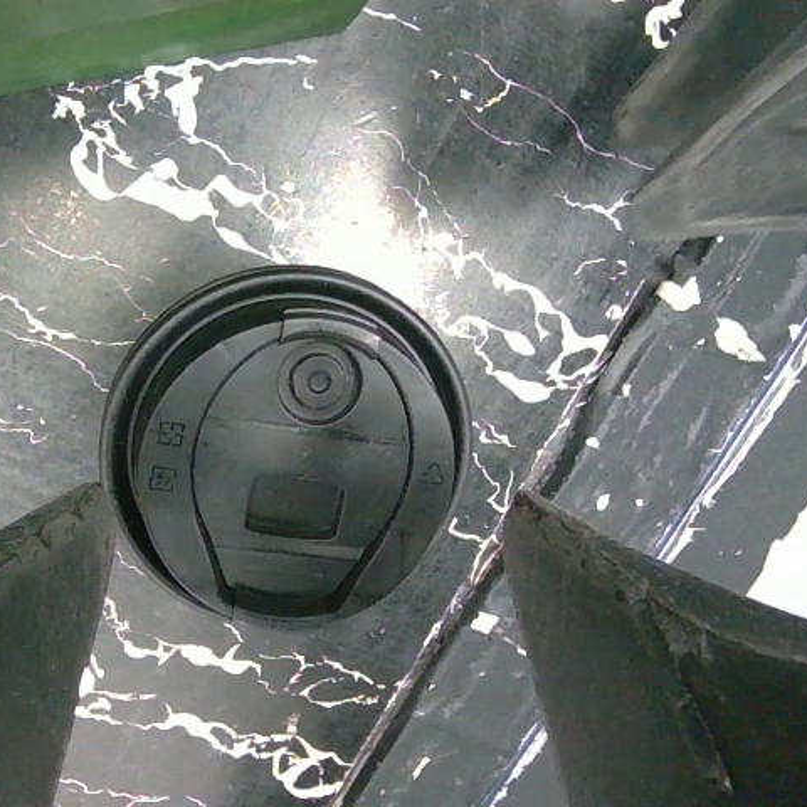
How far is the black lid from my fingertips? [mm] The gap is 19 mm.
